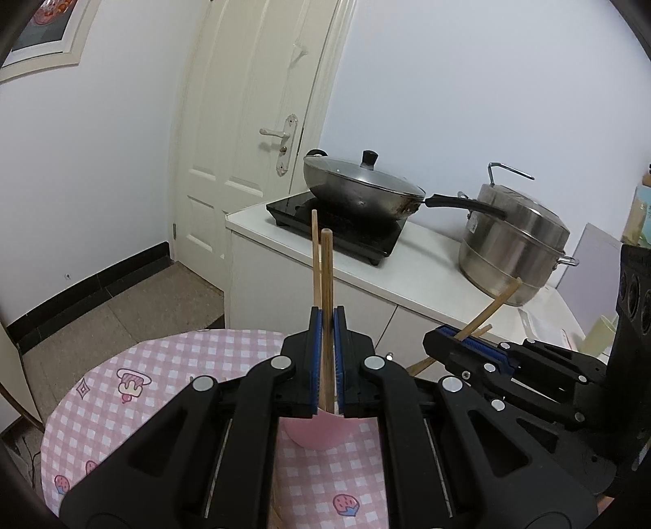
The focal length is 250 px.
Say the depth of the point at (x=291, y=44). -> Around 76.2 cm.
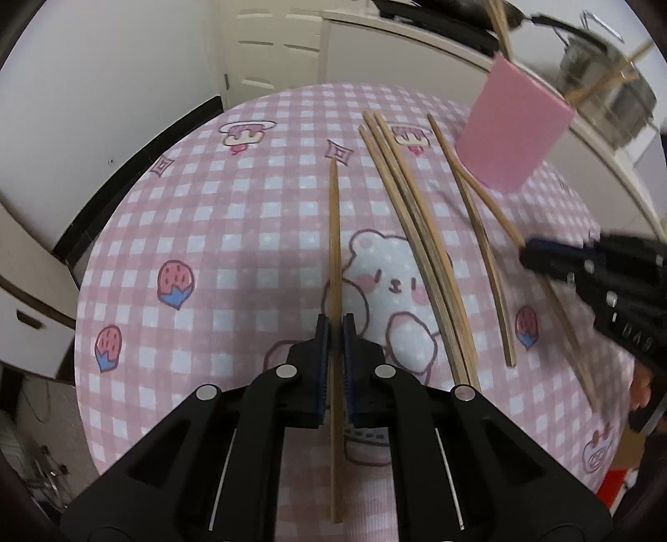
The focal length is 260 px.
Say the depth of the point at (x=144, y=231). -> Around 14.4 cm.
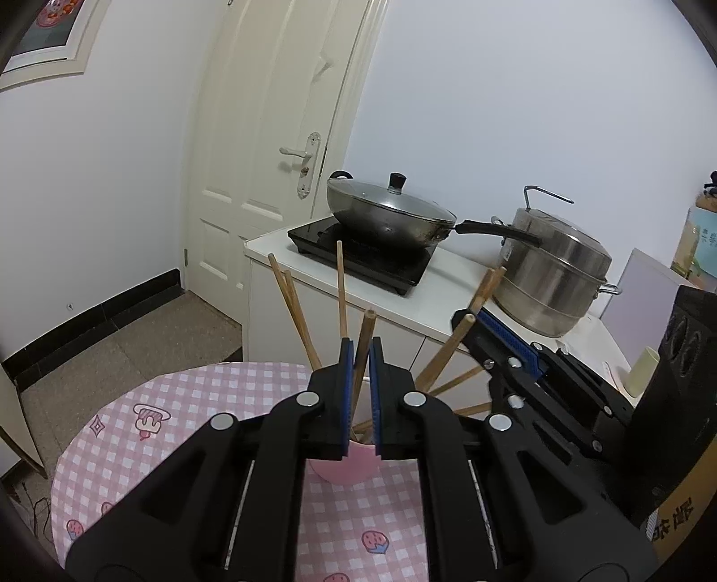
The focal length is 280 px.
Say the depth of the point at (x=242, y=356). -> Around 122.7 cm.
